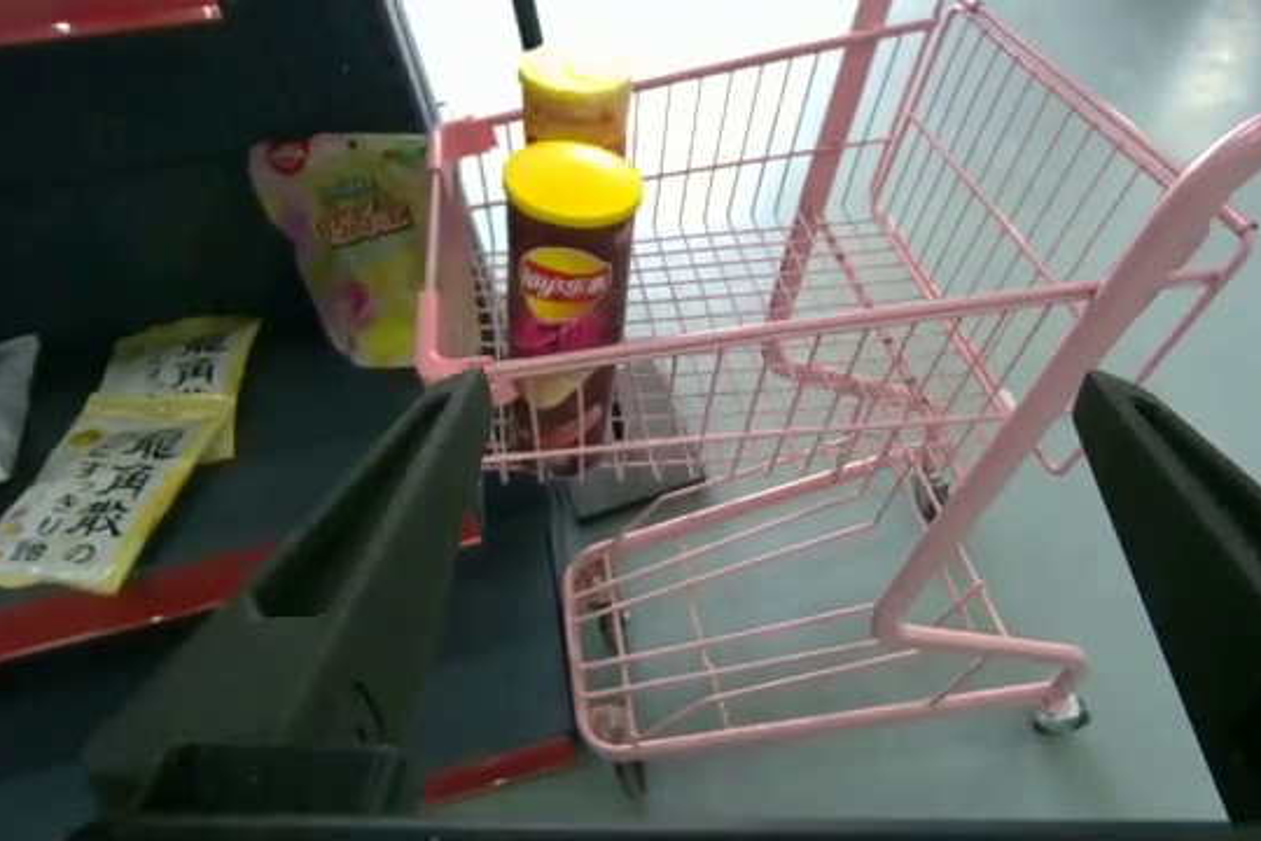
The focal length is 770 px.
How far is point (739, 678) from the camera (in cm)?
106.4
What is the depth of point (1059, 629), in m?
1.129
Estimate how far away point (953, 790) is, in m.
0.991
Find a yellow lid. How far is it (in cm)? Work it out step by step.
Position in the image: (570, 183)
Opposite edges: (506, 173), (639, 196)
Apparent span = √((639 − 506)² + (196 − 173)²) = 135 px
Actual span ≈ 6.4 cm
Depth = focal length × actual span ÷ apparent span = 770 × 6.4 ÷ 135 = 36.5 cm
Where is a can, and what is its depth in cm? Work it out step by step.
Position in the image: (575, 92)
Opposite edges: (523, 93), (629, 107)
Apparent span = √((629 − 523)² + (107 − 93)²) = 107 px
Actual span ≈ 6.3 cm
Depth = focal length × actual span ÷ apparent span = 770 × 6.3 ÷ 107 = 45.3 cm
